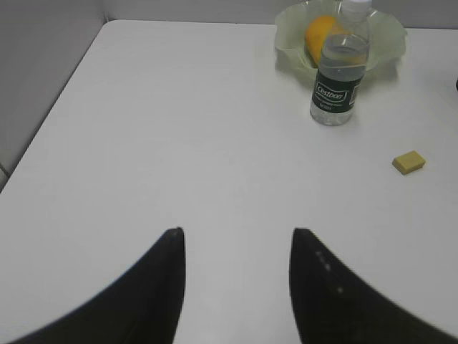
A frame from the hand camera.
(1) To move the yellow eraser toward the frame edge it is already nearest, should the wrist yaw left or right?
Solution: Left.
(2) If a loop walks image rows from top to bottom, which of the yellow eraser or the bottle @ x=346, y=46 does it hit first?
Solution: The bottle.
